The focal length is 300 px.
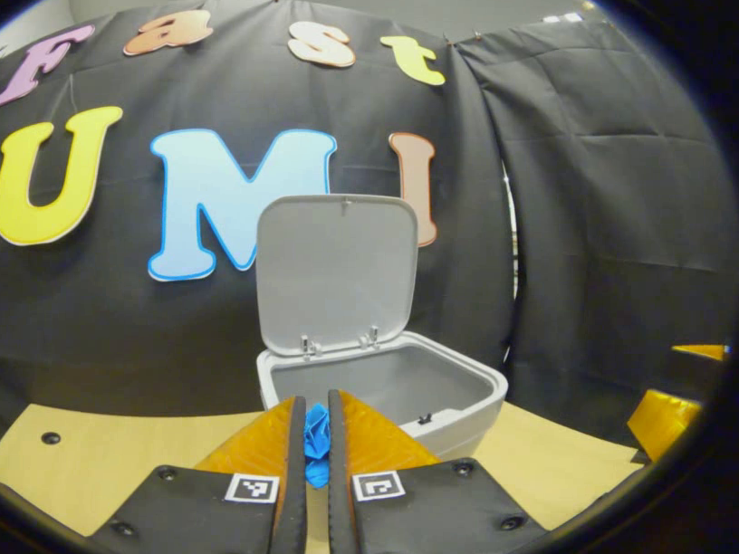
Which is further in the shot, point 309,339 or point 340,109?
point 340,109

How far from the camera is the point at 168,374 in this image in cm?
46.4

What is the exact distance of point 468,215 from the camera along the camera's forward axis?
867mm

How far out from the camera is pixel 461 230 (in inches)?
33.57

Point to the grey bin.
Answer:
[457,405]

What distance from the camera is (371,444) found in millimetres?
92

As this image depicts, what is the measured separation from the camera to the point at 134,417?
0.414 metres

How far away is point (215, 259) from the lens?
500 millimetres

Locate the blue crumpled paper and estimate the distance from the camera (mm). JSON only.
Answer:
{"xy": [317, 450], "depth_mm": 93}

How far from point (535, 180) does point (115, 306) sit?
1.302 meters

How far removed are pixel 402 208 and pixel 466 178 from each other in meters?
0.622

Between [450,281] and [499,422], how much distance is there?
47.2 cm

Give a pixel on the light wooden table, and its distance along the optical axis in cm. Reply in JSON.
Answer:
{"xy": [140, 458], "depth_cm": 30.2}

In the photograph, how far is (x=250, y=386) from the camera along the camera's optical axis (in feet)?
1.836

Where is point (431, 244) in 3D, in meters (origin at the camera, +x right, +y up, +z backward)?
(0.176, 0.099, -0.794)

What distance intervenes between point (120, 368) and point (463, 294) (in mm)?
937

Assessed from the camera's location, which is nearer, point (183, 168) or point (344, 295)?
point (344, 295)

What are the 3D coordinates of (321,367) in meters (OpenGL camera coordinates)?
(-0.055, -0.127, -0.339)

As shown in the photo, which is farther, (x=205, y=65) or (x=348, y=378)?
(x=205, y=65)

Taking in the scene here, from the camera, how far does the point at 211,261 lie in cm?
49.5
